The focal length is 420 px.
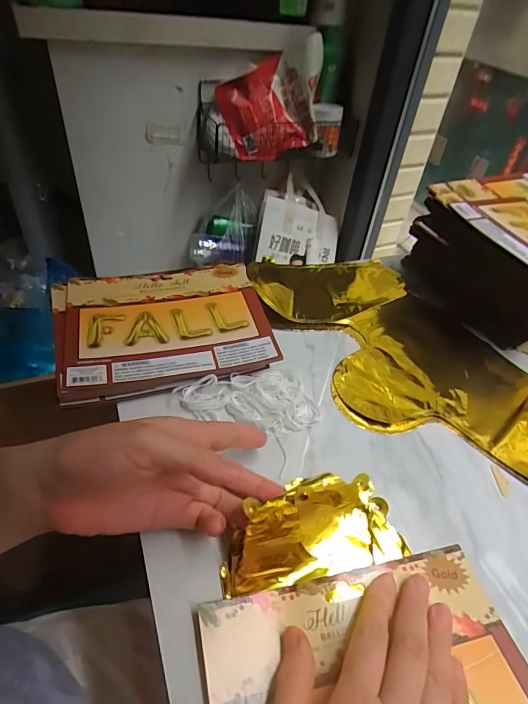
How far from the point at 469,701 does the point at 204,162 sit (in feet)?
3.15

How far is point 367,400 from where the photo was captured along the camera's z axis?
402 mm

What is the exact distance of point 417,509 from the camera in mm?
327

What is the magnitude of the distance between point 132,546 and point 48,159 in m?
0.89

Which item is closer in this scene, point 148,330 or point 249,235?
point 148,330

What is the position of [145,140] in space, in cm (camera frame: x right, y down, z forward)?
(-25.0, -44.6, 87.8)

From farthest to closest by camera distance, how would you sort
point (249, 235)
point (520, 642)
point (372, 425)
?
point (249, 235) > point (372, 425) > point (520, 642)

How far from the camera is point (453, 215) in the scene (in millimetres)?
481

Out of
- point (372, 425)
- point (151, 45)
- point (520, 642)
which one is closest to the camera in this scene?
point (520, 642)

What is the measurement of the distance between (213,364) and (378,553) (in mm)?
205

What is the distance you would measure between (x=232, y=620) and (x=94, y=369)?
22.7 cm

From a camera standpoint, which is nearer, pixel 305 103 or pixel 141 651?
pixel 141 651

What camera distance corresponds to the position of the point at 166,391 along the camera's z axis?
38.2 cm

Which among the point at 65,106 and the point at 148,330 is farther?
the point at 65,106

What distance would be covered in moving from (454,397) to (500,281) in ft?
0.44

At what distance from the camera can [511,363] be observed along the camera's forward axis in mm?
462

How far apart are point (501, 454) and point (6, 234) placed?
3.844 feet

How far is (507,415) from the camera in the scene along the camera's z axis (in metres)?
0.40

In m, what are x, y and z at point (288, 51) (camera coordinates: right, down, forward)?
(0.046, -0.559, 0.778)

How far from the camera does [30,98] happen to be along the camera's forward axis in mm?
821

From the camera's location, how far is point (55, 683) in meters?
0.35

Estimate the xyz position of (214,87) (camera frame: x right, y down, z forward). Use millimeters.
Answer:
(-98, -523, 825)

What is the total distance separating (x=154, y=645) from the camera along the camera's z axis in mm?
394
